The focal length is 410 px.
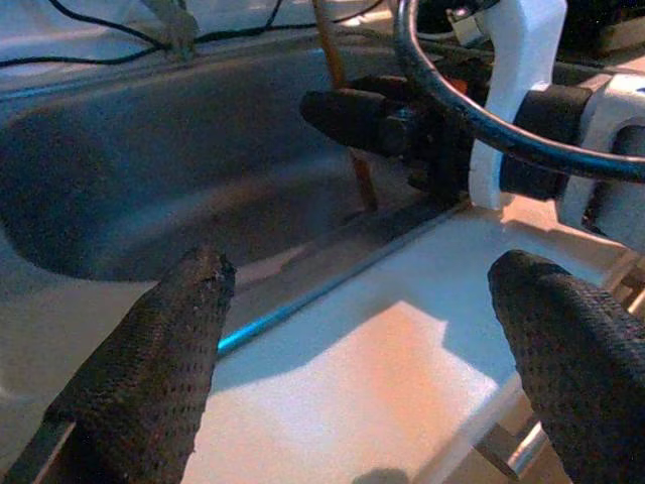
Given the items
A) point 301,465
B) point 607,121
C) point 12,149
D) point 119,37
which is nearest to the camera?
point 301,465

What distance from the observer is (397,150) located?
0.186 m

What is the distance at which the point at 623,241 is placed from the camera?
0.491ft

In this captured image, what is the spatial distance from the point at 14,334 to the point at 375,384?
0.130 m

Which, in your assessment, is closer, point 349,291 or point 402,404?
point 402,404

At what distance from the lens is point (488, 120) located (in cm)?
10.6

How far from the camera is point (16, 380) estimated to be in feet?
0.431

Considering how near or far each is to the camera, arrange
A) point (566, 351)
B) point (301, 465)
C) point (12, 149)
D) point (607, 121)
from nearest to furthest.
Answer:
point (566, 351)
point (301, 465)
point (607, 121)
point (12, 149)

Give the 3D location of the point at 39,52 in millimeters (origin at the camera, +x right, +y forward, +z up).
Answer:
(-296, 423, 195)

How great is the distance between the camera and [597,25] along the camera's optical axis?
40.5 centimetres

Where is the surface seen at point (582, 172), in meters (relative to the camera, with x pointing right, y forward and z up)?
(0.064, 0.101, 0.017)

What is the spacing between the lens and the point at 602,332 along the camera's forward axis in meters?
0.064

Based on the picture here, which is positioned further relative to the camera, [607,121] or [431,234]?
[431,234]

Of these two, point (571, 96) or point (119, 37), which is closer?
point (571, 96)

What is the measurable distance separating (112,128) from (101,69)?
7.0 cm

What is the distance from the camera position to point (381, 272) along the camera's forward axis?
0.535 feet

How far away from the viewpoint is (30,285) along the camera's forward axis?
16.8 centimetres

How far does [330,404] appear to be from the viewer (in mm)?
122

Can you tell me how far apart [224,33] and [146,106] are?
17.4cm

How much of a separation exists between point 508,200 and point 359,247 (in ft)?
0.245

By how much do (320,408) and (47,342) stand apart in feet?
0.328

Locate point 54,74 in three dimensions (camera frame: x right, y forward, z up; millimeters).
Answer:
(-272, 410, 168)

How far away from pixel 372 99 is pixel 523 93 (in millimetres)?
64
